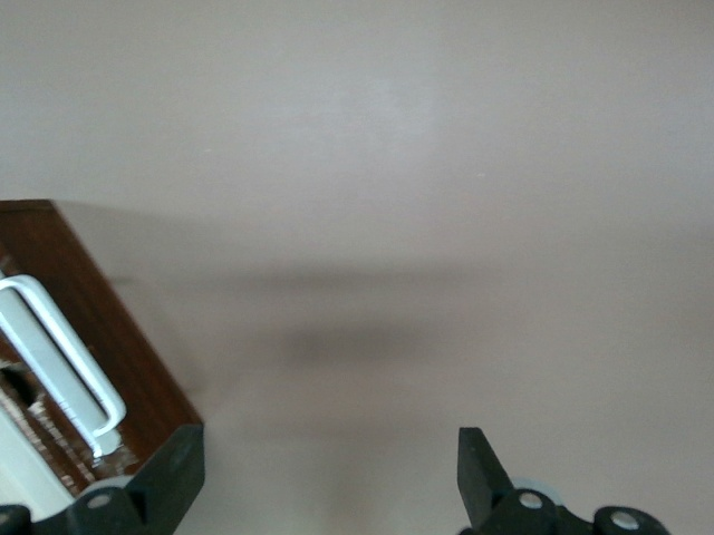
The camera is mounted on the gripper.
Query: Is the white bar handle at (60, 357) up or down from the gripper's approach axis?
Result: down
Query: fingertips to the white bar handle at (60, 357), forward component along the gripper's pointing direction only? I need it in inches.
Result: ~9.5 inches
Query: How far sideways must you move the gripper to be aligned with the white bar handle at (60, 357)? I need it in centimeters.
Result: left by 27.3 centimeters
